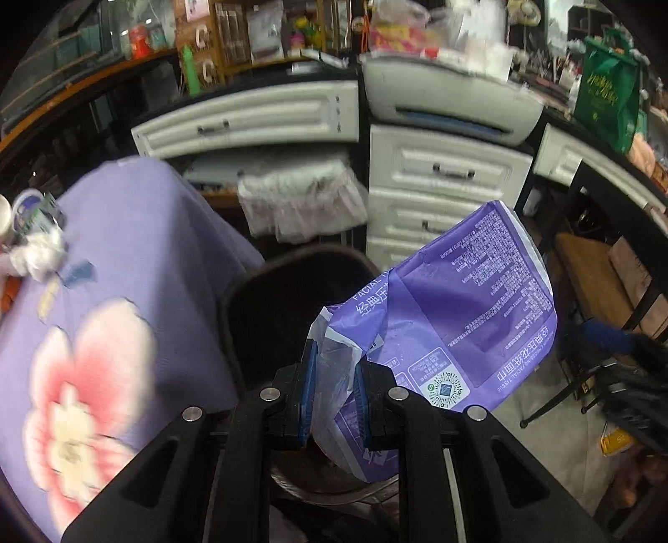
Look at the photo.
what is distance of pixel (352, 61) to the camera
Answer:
I'd say 485 millimetres.
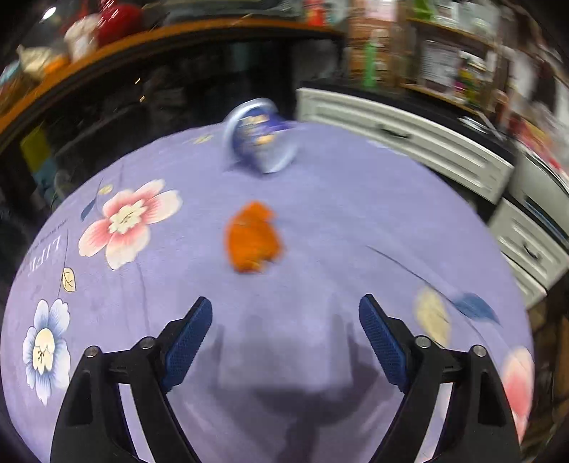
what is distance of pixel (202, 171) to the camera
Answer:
I'd say 287 millimetres.
